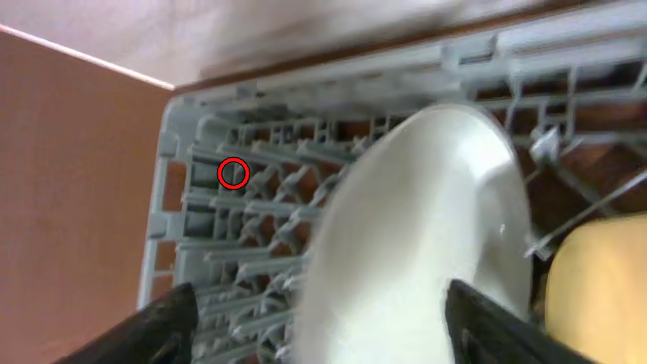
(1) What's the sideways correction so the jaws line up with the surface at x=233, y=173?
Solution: Left 117 mm.
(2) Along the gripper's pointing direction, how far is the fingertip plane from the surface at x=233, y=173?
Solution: 313 mm.
